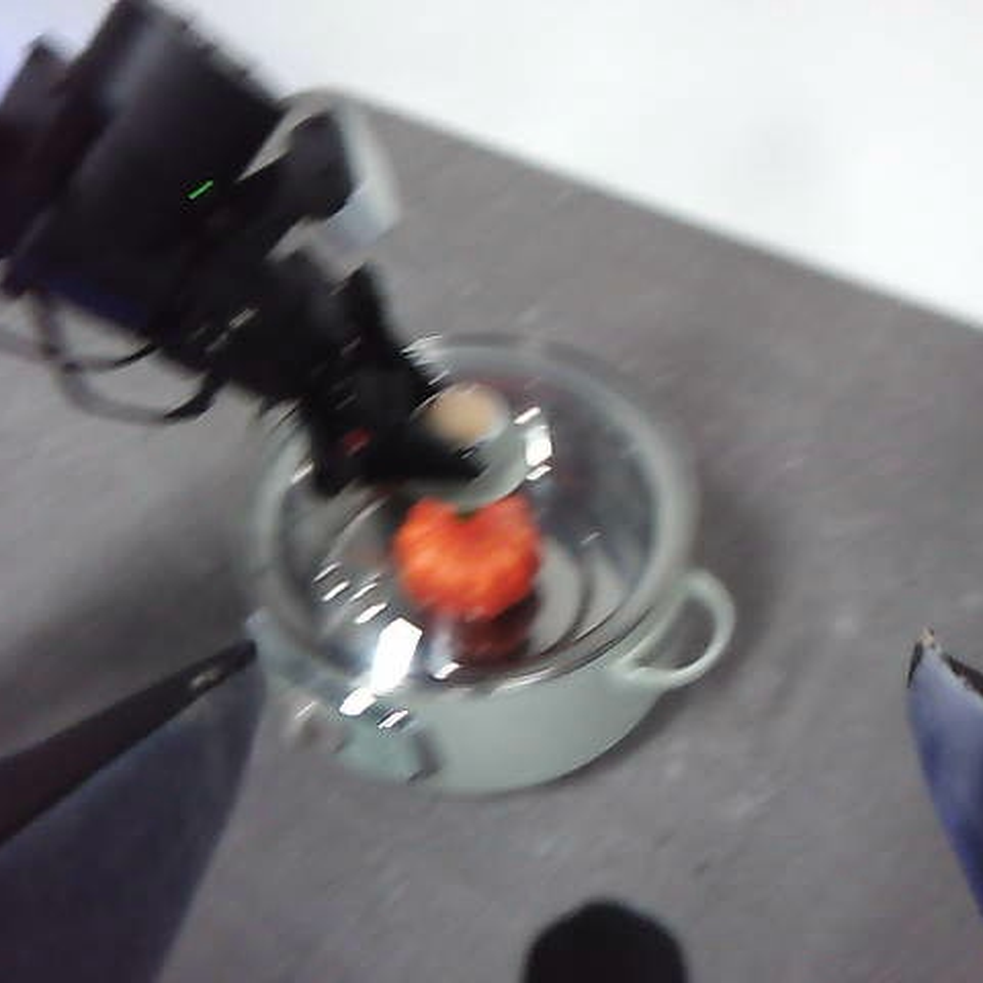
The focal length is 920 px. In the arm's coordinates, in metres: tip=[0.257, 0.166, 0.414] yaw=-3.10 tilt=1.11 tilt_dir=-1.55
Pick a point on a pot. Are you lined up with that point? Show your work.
Pot: at (513, 748)
Going straight down, the gripper lands: below the image
Offset right in the image ≈ -0.019 m
Offset up in the image ≈ 0.141 m
Image right, in the arm's axes = (cos(yaw), sin(yaw)) = (cos(-3.10), sin(-3.10)) = (-0.999, -0.042)
Image up, in the arm's axes = (-sin(yaw), cos(yaw)) = (0.042, -0.999)
Move = offset right × image right + offset up × image up = -0.019 × (-0.999, -0.042) + 0.141 × (0.042, -0.999) = (0.025, -0.140) m
Goal = tip + move = (0.257, 0.166) + (0.025, -0.140) = (0.282, 0.026) m
Length of the move = √(0.025² + (-0.140)²) = 0.142 m
Lined up (within 0.02 m)? 0.142 ≥ 0.02, so no
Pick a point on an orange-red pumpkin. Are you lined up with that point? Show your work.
Orange-red pumpkin: at (467, 558)
Going straight down, the gripper lands: below the image
Offset right in the image ≈ -0.050 m
Offset up in the image ≈ 0.238 m
Image right, in the arm's axes = (cos(yaw), sin(yaw)) = (cos(-3.10), sin(-3.10)) = (-0.999, -0.042)
Image up, in the arm's axes = (-sin(yaw), cos(yaw)) = (0.042, -0.999)
Move = offset right × image right + offset up × image up = -0.050 × (-0.999, -0.042) + 0.238 × (0.042, -0.999) = (0.060, -0.236) m
Goal = tip + move = (0.257, 0.166) + (0.060, -0.236) = (0.317, -0.070) m
Length of the move = √(0.060² + (-0.236)²) = 0.244 m
Lined up (within 0.02 m)? 0.244 ≥ 0.02, so no
